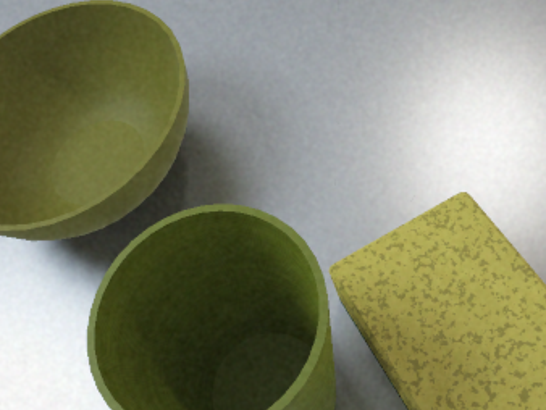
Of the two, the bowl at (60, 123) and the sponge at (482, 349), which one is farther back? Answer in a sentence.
My answer is the bowl.
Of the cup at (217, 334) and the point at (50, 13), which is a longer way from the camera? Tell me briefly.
Probably the point at (50, 13).
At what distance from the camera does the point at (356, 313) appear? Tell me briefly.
Depth: 0.295m.
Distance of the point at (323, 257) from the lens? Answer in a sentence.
The depth is 0.350m.
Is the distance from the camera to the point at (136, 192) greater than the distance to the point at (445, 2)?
no
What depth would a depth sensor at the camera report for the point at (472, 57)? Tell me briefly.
Estimated at 0.390m.
